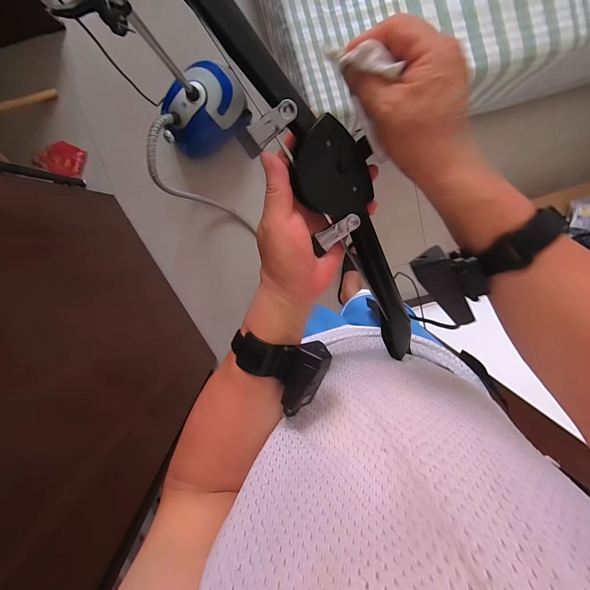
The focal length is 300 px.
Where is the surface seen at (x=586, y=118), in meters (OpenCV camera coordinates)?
(1.257, -0.763, 1.290)

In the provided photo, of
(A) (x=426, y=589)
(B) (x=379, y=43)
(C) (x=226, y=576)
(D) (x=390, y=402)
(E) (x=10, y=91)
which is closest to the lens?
(A) (x=426, y=589)

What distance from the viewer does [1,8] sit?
112.4 cm

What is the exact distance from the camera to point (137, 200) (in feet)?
4.045

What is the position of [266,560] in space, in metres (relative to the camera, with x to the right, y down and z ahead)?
(-0.019, 0.170, 0.192)

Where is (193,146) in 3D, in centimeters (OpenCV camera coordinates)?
(-37.4, -54.6, 110.2)

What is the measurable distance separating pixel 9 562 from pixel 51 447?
193 mm

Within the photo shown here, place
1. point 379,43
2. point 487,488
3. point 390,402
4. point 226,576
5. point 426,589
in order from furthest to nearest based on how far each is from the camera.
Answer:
point 390,402
point 379,43
point 487,488
point 226,576
point 426,589

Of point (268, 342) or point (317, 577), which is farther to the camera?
point (268, 342)

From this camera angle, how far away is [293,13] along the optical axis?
0.769 m

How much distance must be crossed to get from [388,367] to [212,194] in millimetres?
1138

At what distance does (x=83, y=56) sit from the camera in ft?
3.611

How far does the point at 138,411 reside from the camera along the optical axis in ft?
3.059

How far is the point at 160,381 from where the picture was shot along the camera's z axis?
1.034 metres

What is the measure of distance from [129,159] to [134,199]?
0.538 ft

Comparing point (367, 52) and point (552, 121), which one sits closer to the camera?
point (367, 52)

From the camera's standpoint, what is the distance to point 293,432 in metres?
0.308

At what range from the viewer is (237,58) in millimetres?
237

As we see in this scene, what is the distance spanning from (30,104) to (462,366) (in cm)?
163.7

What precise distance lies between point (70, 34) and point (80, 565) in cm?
161.1

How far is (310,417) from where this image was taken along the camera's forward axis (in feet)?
1.078

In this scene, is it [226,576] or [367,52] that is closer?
[226,576]

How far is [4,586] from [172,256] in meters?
1.039
